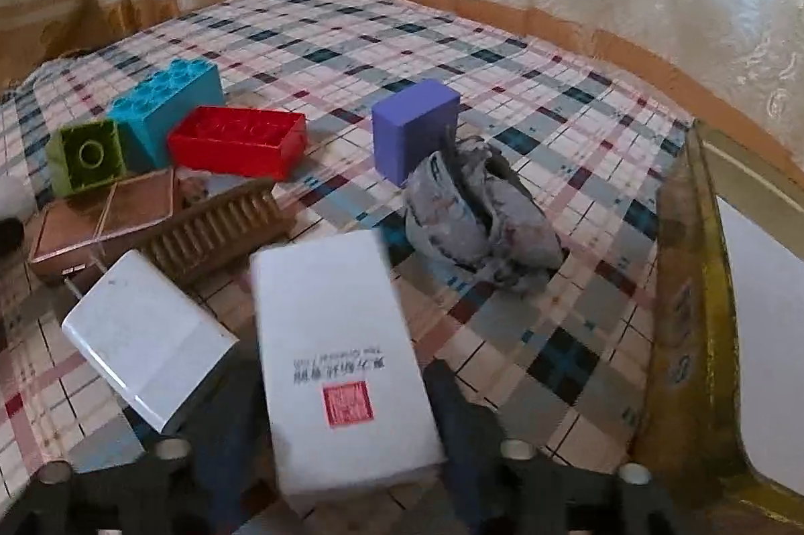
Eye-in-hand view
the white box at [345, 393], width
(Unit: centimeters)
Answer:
roughly 3.9 cm
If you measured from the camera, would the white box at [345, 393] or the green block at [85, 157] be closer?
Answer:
the white box
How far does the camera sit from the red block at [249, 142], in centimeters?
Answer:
roughly 18.7 cm
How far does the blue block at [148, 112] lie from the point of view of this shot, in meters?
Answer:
roughly 0.173 m
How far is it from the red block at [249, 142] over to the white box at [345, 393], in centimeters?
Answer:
roughly 13.4 cm
